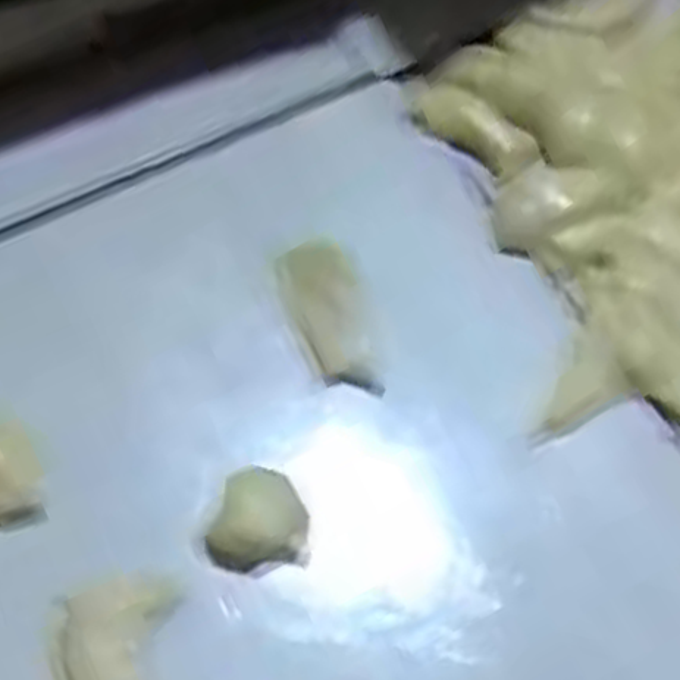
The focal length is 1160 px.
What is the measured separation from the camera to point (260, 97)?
578 millimetres

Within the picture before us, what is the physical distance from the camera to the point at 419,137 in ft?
1.860

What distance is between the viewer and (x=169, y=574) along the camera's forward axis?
0.445 meters

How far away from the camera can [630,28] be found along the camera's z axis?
0.607 metres

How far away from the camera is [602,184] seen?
558 mm

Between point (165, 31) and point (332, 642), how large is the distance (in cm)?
31.0

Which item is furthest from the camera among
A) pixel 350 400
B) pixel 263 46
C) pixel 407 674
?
pixel 263 46

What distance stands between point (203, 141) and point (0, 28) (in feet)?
0.350

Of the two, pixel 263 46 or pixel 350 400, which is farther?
pixel 263 46

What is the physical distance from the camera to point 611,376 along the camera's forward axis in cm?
51.4

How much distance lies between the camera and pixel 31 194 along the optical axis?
53.8cm

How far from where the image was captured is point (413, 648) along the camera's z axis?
451 millimetres

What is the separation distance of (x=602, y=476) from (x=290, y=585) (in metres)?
0.143

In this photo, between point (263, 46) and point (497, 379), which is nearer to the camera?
point (497, 379)

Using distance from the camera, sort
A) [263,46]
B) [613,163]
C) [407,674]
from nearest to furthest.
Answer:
[407,674] < [613,163] < [263,46]

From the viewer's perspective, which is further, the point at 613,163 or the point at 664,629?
the point at 613,163

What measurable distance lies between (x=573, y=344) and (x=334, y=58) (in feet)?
0.643

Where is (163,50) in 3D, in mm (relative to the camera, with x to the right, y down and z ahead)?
(-88, -143, 588)

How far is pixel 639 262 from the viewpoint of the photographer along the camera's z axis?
0.541 metres

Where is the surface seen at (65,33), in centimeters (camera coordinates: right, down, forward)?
(-12.7, -14.0, 54.3)

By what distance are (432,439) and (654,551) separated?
10.2 cm

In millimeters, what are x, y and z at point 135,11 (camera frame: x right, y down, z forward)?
(-96, -153, 555)

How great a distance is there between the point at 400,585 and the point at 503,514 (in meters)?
0.055
